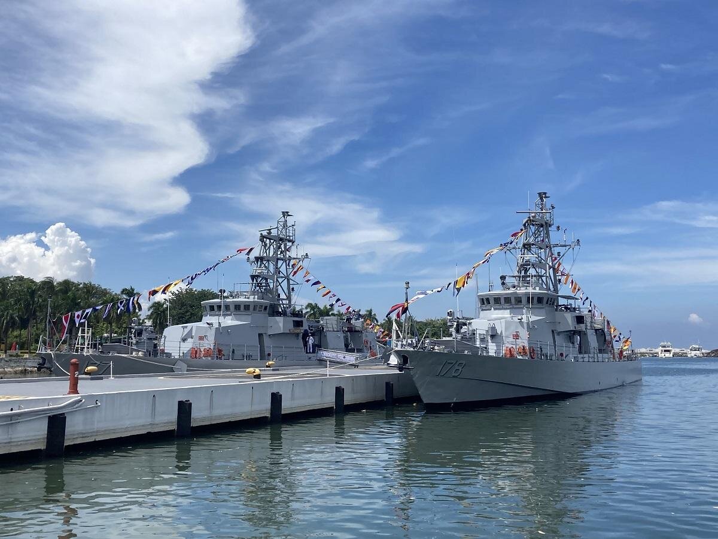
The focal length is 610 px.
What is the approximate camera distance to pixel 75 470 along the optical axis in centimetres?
1559

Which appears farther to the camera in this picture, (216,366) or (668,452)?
(216,366)

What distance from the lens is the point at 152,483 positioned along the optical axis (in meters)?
14.8

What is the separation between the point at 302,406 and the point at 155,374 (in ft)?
28.6

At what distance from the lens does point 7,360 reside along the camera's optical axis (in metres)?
57.8

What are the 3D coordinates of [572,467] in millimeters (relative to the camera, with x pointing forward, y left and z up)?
(17359, -6046, -5590)

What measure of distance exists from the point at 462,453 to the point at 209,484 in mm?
8327

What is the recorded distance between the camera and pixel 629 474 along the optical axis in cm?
1634

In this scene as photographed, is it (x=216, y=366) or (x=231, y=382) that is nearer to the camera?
(x=231, y=382)

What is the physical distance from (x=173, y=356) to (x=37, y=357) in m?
30.0

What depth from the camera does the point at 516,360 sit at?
3328 centimetres

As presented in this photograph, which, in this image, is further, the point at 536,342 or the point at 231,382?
the point at 536,342

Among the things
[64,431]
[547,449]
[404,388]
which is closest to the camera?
[64,431]

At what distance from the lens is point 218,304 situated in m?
43.9

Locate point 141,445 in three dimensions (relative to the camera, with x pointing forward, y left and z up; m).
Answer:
(19.30, 6.83, -5.54)

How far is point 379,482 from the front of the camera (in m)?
15.3

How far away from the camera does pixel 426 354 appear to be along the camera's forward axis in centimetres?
3008

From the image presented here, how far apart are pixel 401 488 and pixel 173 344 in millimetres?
30377

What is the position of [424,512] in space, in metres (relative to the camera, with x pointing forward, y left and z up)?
(12.77, -1.36, -5.05)

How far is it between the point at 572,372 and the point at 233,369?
21.2 meters

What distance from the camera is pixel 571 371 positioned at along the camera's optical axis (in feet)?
125

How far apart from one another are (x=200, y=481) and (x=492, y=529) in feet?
24.1

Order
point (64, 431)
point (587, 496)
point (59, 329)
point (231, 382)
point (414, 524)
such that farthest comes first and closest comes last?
1. point (59, 329)
2. point (231, 382)
3. point (64, 431)
4. point (587, 496)
5. point (414, 524)
